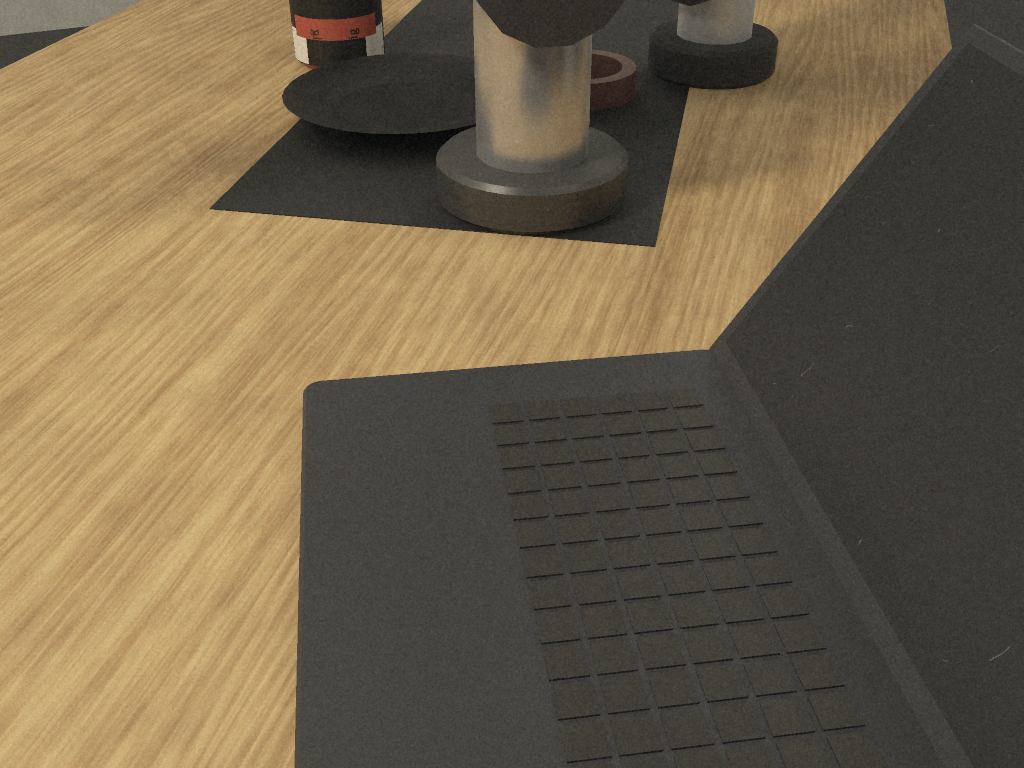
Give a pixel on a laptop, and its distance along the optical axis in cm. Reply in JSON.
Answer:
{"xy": [707, 507], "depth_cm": 51.1}

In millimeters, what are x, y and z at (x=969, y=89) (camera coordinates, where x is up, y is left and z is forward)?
(139, -217, 527)

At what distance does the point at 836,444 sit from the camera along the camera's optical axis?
1.665 ft

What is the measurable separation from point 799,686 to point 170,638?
0.255m

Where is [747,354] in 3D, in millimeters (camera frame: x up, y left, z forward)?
(16, -126, 595)

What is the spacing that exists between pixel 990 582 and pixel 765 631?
0.087 metres

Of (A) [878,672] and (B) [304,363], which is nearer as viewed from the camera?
(A) [878,672]

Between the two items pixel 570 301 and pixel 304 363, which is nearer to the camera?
pixel 304 363

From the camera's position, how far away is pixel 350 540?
49.5 cm

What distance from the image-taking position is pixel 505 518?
1.663 feet

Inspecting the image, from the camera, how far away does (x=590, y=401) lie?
1.914ft

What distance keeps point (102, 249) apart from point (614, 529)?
1.471ft

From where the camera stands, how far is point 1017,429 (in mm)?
425

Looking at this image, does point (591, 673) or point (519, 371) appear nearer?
point (591, 673)

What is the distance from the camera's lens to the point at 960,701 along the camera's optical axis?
1.306 feet

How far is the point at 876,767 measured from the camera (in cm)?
39.2

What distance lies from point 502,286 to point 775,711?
0.369 meters

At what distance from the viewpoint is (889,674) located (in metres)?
0.429
